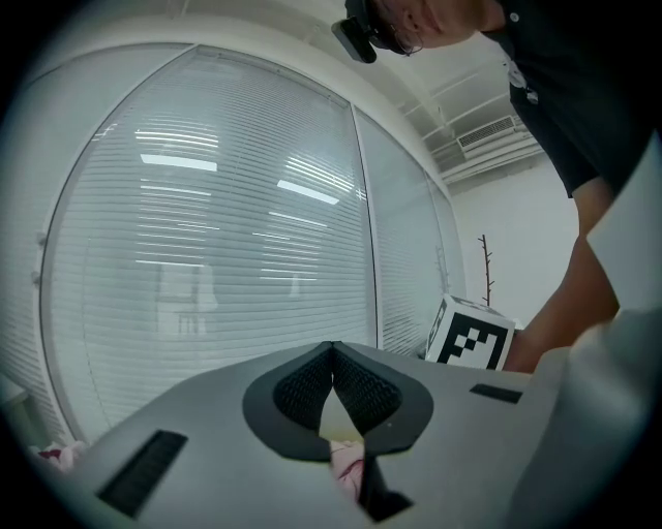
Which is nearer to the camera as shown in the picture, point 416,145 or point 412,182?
point 412,182

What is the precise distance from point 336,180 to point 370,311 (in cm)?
55.1

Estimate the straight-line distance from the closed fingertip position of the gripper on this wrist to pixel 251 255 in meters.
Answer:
0.358

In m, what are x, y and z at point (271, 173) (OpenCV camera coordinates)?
(-0.192, -0.299, 0.441)

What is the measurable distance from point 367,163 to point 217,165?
70.9 cm

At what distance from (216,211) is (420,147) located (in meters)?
2.466

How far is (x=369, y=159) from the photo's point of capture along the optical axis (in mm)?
769

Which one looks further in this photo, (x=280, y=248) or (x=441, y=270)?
(x=441, y=270)

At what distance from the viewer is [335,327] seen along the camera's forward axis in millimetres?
500

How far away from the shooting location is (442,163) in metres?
2.078

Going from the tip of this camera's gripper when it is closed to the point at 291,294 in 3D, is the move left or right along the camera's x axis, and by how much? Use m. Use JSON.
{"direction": "left", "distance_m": 0.122}

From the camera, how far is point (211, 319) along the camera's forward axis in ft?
0.999

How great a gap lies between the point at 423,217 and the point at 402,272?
63.1cm

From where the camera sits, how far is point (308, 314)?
454 millimetres

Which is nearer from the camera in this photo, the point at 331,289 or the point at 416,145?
the point at 331,289

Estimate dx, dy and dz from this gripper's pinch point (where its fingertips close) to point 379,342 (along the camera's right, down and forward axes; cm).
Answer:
(18.3, 25.5, 46.5)

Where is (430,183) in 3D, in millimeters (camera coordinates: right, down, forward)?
(1136, -944, 1487)

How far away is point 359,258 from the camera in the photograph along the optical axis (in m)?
0.603

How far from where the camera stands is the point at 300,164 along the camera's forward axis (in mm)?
508

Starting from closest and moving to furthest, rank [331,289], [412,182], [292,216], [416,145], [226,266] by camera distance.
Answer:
[226,266], [292,216], [331,289], [412,182], [416,145]

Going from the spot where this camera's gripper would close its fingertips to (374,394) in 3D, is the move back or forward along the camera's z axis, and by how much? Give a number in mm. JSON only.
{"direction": "back", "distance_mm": 49}

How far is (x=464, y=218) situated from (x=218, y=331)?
3043 millimetres

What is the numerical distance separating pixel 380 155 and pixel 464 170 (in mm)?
2057

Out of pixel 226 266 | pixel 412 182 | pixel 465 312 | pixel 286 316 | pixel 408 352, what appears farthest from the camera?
pixel 412 182

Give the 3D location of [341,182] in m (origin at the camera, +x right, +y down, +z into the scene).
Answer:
(0.045, -0.355, 0.616)

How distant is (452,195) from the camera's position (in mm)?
2129

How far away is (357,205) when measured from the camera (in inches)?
25.46
